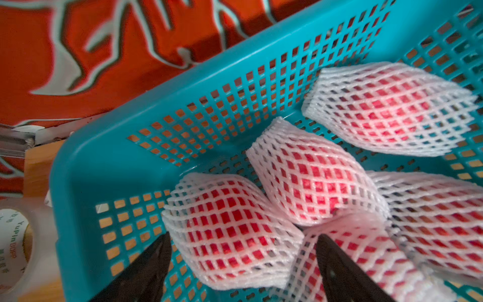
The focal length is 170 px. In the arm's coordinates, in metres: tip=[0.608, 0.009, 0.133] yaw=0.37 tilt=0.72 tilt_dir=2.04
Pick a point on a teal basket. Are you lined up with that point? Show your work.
Teal basket: at (190, 126)
Where the gripper would land if it went straight down: (248, 228)
Offset right in the picture ≈ -0.052 m
Offset up in the picture ≈ 0.080 m
Picture right, in the arm's axes = (cos(yaw), sin(yaw)) = (cos(0.37), sin(0.37)) = (0.932, 0.362)
Picture up, in the arm's axes = (-sin(yaw), cos(yaw)) = (-0.362, 0.932)
Move = offset right × picture right + offset up × picture up = -0.052 × (0.932, 0.362) + 0.080 × (-0.362, 0.932) = (-0.077, 0.056) m
New position = tip + move = (0.608, 0.009) + (-0.077, 0.056) = (0.531, 0.065) m
Distance to move = √((-0.077)² + 0.056²) = 0.095 m
Lined up (within 0.02 m)? 0.095 ≥ 0.02, so no
